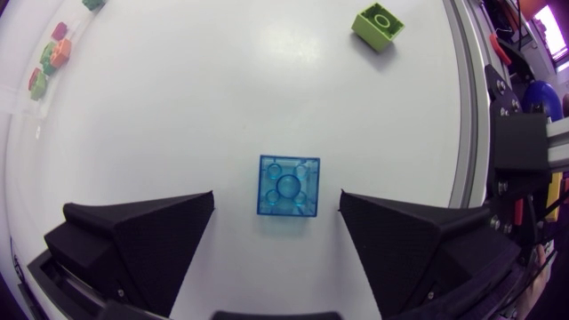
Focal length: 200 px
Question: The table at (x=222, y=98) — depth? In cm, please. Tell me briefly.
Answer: Approximately 13.2cm.

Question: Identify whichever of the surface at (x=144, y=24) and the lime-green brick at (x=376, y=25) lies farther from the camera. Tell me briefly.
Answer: Probably the surface at (x=144, y=24).

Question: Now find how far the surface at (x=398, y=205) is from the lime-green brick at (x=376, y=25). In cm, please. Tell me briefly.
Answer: Roughly 13.1cm.

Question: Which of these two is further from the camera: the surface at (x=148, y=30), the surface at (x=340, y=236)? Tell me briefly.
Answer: the surface at (x=148, y=30)

